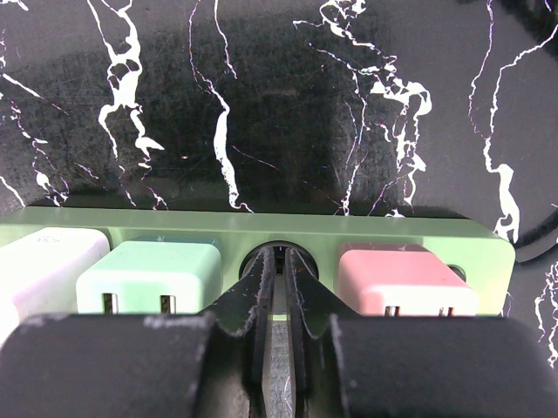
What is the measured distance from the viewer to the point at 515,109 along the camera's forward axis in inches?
6.63

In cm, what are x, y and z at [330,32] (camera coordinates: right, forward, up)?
(2.2, 15.6, 8.3)

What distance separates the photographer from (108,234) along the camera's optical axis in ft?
0.480

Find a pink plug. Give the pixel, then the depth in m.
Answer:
[405, 279], 0.115 m

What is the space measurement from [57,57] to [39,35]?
11 millimetres

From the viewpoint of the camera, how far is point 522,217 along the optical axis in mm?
184

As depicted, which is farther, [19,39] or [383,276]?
[19,39]

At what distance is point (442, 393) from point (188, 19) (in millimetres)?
171

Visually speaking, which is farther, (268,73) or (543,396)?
(268,73)

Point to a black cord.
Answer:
[536,235]

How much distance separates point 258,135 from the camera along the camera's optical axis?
16.8cm

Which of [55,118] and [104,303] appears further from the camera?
[55,118]

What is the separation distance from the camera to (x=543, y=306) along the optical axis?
200 mm

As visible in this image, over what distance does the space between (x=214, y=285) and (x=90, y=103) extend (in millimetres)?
110

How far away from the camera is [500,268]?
0.155m

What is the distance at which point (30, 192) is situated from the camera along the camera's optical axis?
0.172 meters

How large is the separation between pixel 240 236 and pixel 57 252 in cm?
6.8

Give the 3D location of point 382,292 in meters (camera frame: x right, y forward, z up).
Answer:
(0.032, 0.110, -0.026)

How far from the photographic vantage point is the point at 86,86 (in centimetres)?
15.9
